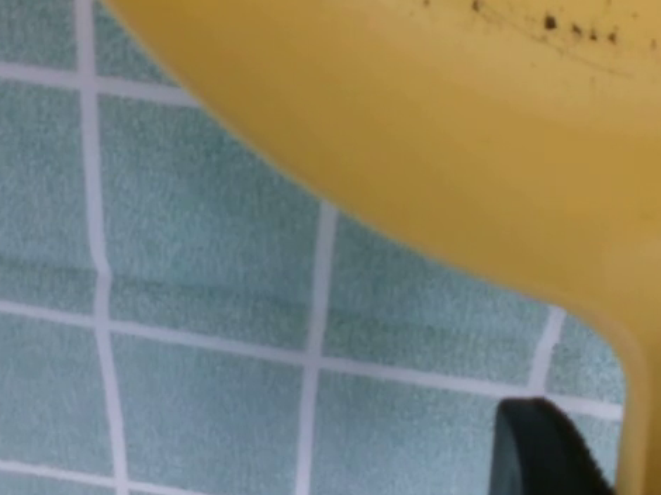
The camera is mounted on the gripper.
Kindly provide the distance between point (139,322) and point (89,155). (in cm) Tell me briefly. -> The 3D distance between point (139,322) and point (89,155) comes to 4.6 cm.
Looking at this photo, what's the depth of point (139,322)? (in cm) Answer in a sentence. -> As far as I can tell, point (139,322) is 20.8 cm from the camera.
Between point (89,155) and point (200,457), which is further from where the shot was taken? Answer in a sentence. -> Between point (200,457) and point (89,155), the greater distance from the camera belongs to point (200,457).
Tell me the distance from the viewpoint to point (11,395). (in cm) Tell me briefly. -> In camera coordinates, point (11,395) has a depth of 23.2 cm.
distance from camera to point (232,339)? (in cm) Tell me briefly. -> Along the camera's viewing axis, point (232,339) is 20.4 cm out.
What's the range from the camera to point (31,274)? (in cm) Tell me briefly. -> Point (31,274) appears at a camera distance of 20.7 cm.
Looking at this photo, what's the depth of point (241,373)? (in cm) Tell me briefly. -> The picture puts point (241,373) at a depth of 20.9 cm.
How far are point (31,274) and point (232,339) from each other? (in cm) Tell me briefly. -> The distance of point (31,274) from point (232,339) is about 5.2 cm.
